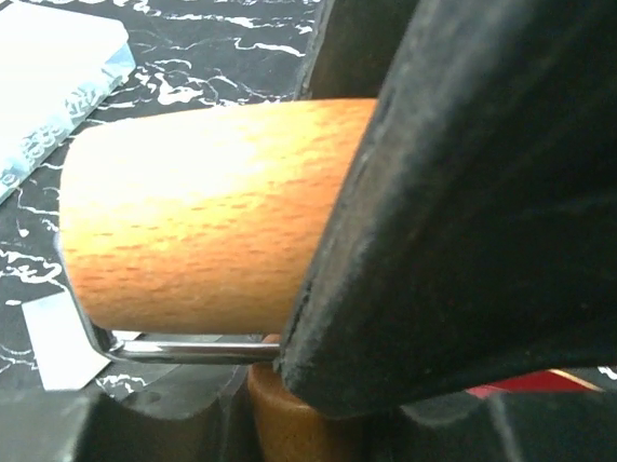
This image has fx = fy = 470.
Tell me the distance between point column 345, row 263 and point column 132, row 26. In cm, please. Roughly is fine. -> 55
Tell me the distance between point column 37, row 271 and point column 24, row 306. In cm, please. Roughly is fine. -> 3
Tell me the distance between point column 163, row 295 and point column 316, row 52. In cm, please. Roughly is fine. -> 4
Assess if point column 132, row 26 is at a larger distance from the camera than point column 37, row 271. -> Yes
I'd like the distance from the camera to point column 24, row 306. In cm, please. Roughly is fine. -> 31
Looking at this photo, what's the depth of point column 19, row 5? In cm, please. Roughly is fine. -> 45
Depth-wise, point column 345, row 263 or point column 316, row 52: which comes first? -> point column 345, row 263
